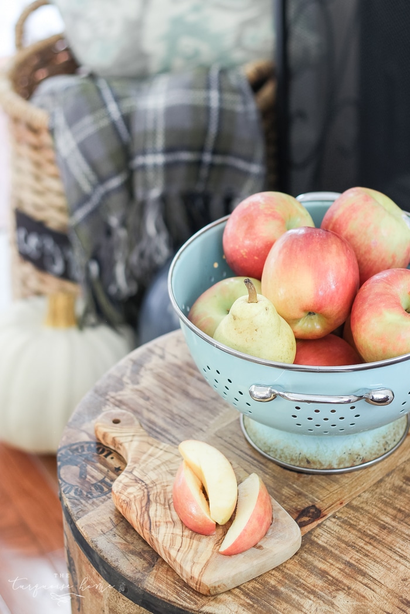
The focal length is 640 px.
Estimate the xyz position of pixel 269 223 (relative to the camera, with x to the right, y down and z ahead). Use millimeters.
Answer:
(67, -87, 661)

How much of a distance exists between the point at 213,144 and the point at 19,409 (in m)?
0.69

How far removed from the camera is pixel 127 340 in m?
1.46

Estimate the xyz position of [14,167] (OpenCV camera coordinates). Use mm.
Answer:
(-447, -329, 1500)

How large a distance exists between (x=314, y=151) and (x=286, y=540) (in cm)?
108

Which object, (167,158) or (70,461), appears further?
(167,158)

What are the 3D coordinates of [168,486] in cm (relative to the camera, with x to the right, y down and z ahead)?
(-3, 17, 60)

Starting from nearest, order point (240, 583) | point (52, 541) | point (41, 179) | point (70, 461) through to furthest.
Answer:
point (240, 583) < point (70, 461) < point (52, 541) < point (41, 179)

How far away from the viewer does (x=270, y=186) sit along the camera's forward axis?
1603mm

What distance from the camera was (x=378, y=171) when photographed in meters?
1.34

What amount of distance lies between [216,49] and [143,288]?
0.57 metres

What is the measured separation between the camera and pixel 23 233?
1.53 m

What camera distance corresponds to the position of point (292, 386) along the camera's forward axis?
54cm

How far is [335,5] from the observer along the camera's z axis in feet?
4.29

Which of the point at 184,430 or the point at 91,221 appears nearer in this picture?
the point at 184,430

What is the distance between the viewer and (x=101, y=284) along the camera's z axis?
1396 millimetres

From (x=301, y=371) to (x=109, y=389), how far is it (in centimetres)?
33

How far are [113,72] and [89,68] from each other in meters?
0.06

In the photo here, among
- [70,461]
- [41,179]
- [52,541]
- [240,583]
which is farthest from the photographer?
[41,179]

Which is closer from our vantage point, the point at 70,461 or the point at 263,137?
the point at 70,461

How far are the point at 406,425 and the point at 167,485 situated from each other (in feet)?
0.91

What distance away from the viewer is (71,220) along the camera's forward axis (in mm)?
1341

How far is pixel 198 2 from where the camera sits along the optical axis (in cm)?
139
